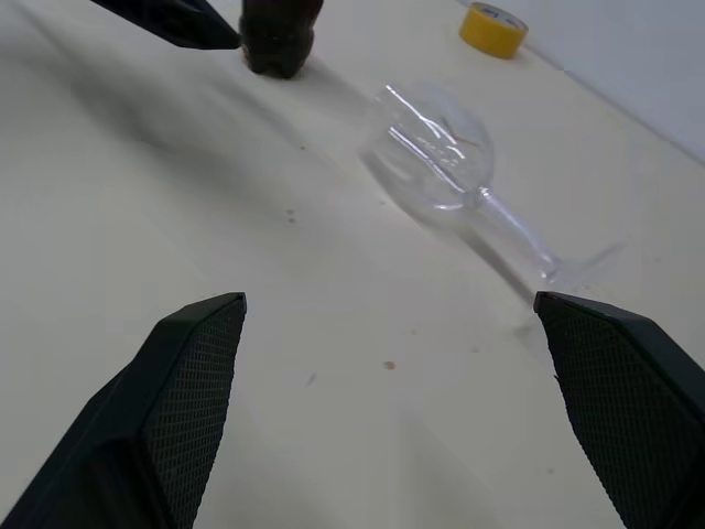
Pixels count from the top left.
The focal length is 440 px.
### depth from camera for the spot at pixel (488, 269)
Around 0.291 m.

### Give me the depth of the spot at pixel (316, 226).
0.265 m, roughly.

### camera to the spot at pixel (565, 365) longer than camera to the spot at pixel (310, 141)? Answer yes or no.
No.

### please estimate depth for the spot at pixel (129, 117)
That's 0.273 m.

